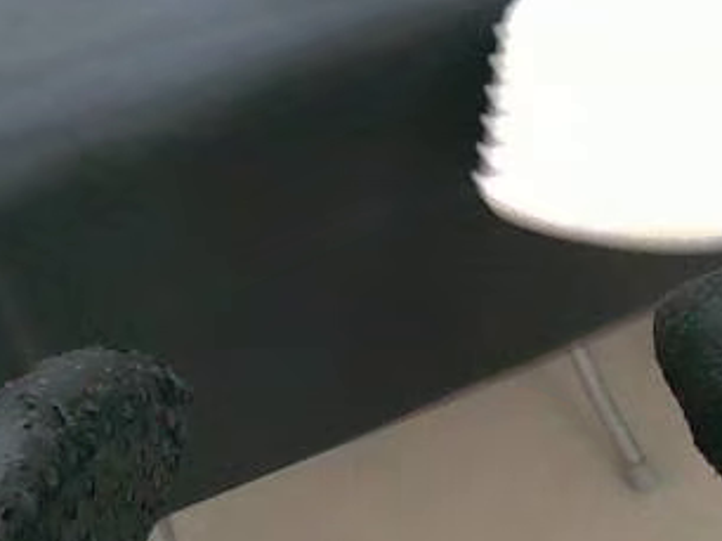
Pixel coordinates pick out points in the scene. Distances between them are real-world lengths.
Q1. What's the as-the-crow-flies distance from pixel (5, 69) to pixel (364, 1)? A rough figure will do. Don't use digits.
A1. Eight centimetres.

Q2. Given pixel (227, 298) and pixel (31, 457), return the one farther from the camera.
A2. Pixel (227, 298).

Q3. What's the spatial distance between pixel (182, 277) and pixel (31, 457)? A rough figure will do. Don't use digits.
A3. Sixteen centimetres.

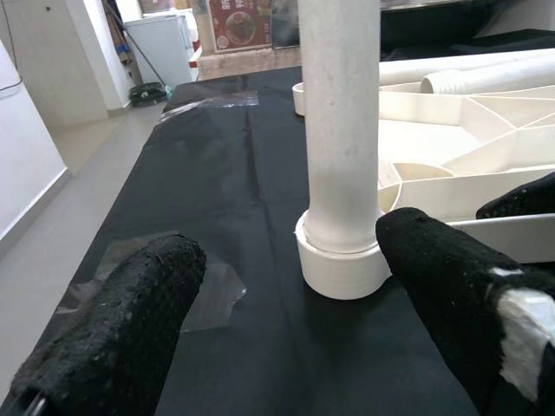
Q4. What's the as-the-crow-flies distance from pixel (519, 126) to pixel (400, 345)? A rough figure will do. Don't use digits.
A4. Twenty-seven centimetres.

Q5. Given pixel (176, 158) and pixel (519, 126), return the one farther from the camera.
A5. Pixel (176, 158).

Q6. What's the spatial distance between pixel (176, 158) and pixel (287, 29)? A rough figure will do. Don't use digits.
A6. Eighty centimetres.

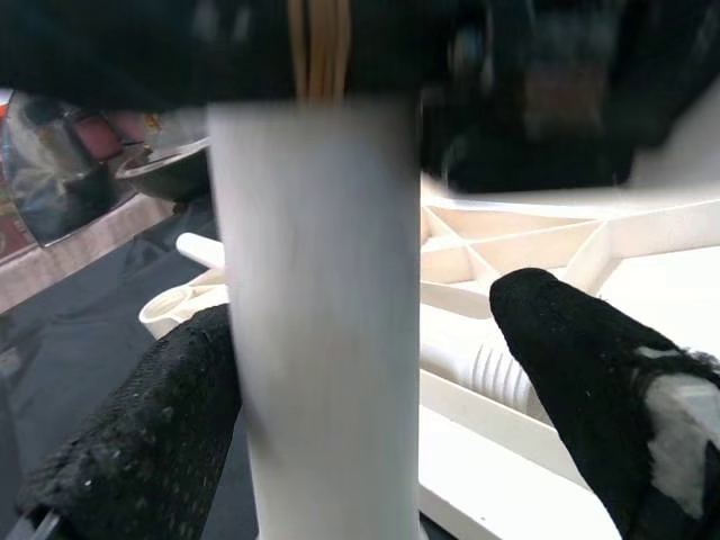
Q7. What's the as-the-crow-flies distance from pixel (565, 141) to pixel (30, 228)? A rough figure will do. Don't use digits.
A7. One hundred fifteen centimetres.

Q8. Given pixel (72, 244) and pixel (612, 494), return the one farther from the camera.
A8. Pixel (72, 244).

Q9. What's the spatial distance between pixel (612, 494) and pixel (569, 365)? A rough figure will do. Don't use digits.
A9. Two centimetres.

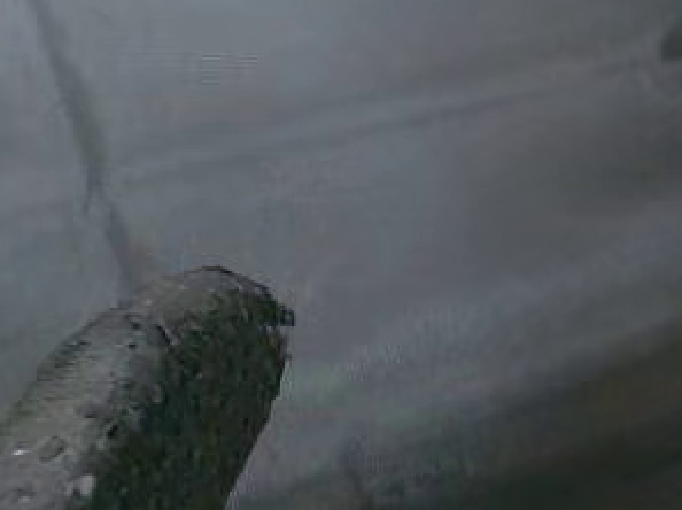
Q10. What's the as-the-crow-flies distance from pixel (453, 136) to pixel (171, 228)? A rough figure will do. Don't use digits.
A10. Six centimetres.

Q11. Given pixel (368, 175) and pixel (600, 26), return the one farther from the camera.
A11. Pixel (600, 26).

Q12. What's the spatial distance between pixel (538, 207) and pixel (368, 175)? A rough figure will do. Don't use digits.
A12. Three centimetres.

